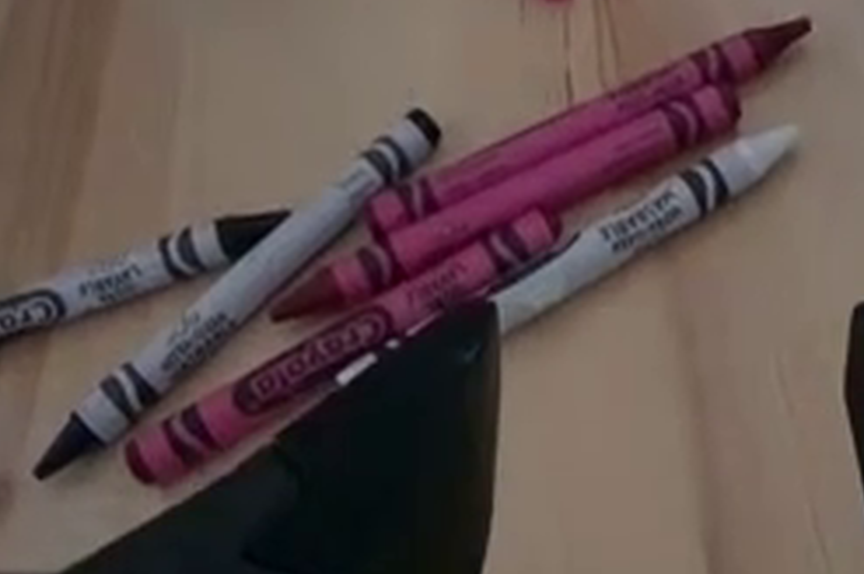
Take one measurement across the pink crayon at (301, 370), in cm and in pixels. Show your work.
Actual size: about 8.0 cm
Edges: (135, 471), (555, 219)
Size in pixels = sqrt((555 - 135)^2 + (471 - 219)^2) = 490 px
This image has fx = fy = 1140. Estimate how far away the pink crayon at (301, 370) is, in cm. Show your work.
Distance = focal length * actual size / size in pixels = 1140 * 8.0 / 490 = 18.6 cm
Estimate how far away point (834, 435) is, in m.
0.176
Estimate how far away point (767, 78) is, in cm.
21.9
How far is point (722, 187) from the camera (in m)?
0.199
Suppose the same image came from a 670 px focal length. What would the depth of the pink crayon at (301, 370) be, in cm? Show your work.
Distance = focal length * actual size / size in pixels = 670 * 8.0 / 490 = 10.9 cm
